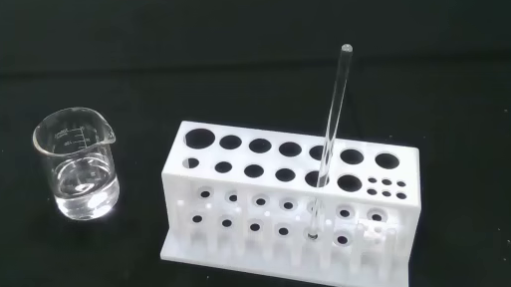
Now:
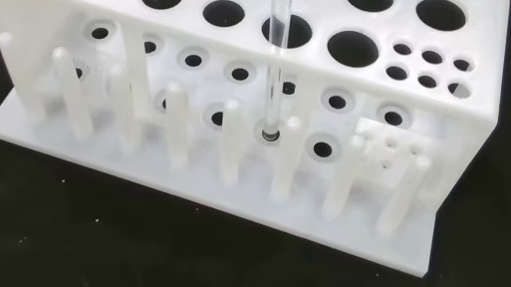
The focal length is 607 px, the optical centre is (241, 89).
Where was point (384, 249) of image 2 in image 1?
[385, 286]
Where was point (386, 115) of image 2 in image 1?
[373, 216]
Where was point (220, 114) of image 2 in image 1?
[284, 228]
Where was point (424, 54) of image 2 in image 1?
[383, 181]
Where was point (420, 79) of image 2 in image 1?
[383, 193]
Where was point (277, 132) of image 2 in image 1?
[316, 234]
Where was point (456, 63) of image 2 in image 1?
[398, 183]
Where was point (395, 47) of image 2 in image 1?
[369, 179]
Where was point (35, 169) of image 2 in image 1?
[191, 273]
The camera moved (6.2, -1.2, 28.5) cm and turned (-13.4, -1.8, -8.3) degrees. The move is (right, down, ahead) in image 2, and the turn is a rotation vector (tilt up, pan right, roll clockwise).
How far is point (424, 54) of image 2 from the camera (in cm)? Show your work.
In image 1: (383, 181)
Lens distortion: small
Corrected for the turn = (383, 181) rotated by (13.4, 1.8, 8.3) degrees = (397, 60)
Disparity in x = 397 - 424 = -27 px
Pixels from centre = 397 - 241 = 156 px
Depth = (focal length * move right - pixels from centre * move ahead) / disparity = (607 * 6.2 - 156 * 28.5) / (-27) = (3763.4 - 4446) / (-27) = -682.6 / (-27) = 25.3 cm
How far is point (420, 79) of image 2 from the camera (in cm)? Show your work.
In image 1: (383, 193)
Lens distortion: small
Corrected for the turn = (383, 193) rotated by (13.4, 1.8, 8.3) degrees = (395, 71)
Disparity in x = 395 - 420 = -25 px
Pixels from centre = 395 - 241 = 154 px
Depth = (focal length * move right - pixels from centre * move ahead) / disparity = (607 * 6.2 - 154 * 28.5) / (-25) = (3763.4 - 4389) / (-25) = -625.6 / (-25) = 25.0 cm
